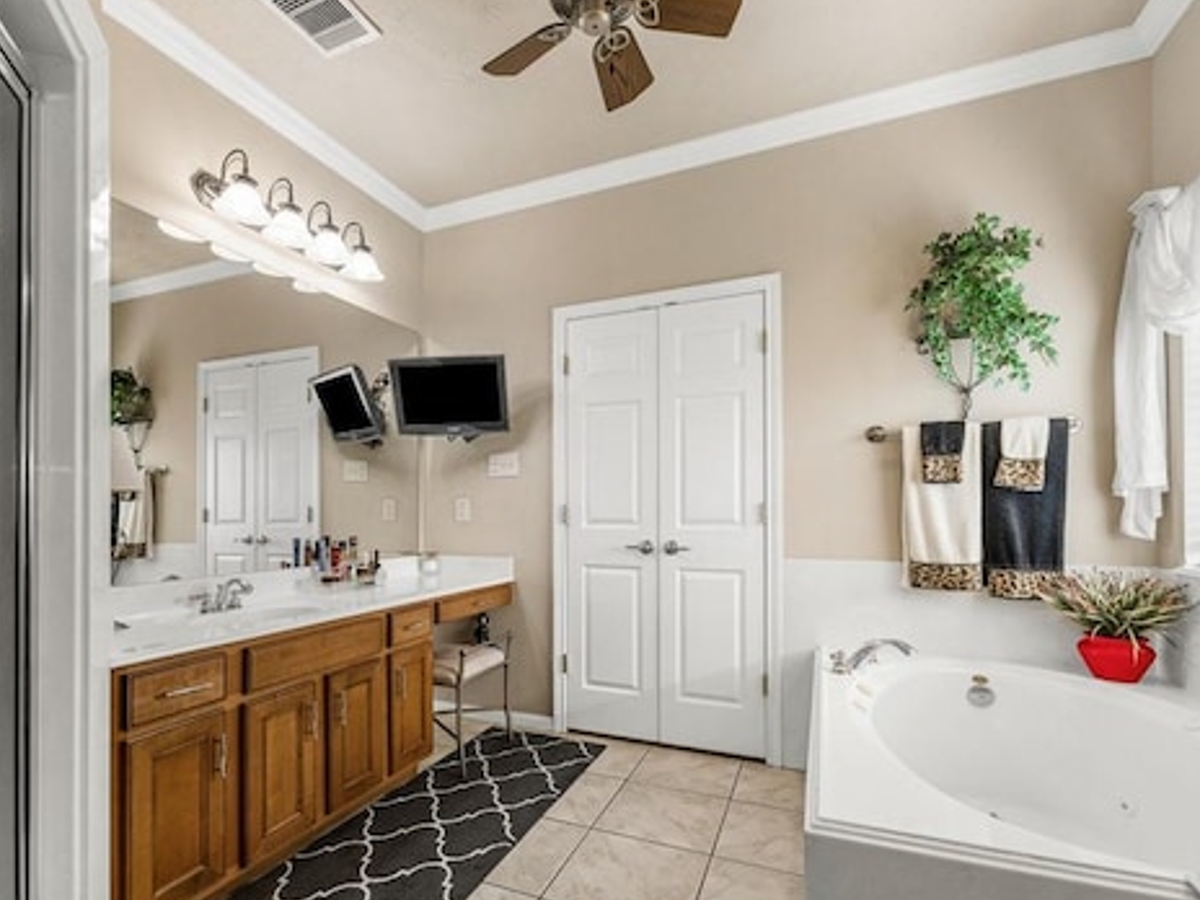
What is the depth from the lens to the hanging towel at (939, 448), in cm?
234.0
